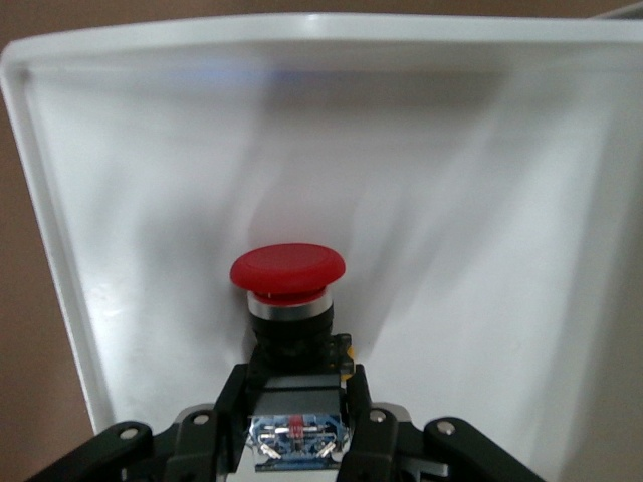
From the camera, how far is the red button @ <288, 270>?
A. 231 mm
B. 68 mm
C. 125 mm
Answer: C
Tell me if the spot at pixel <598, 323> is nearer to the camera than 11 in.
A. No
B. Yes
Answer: B
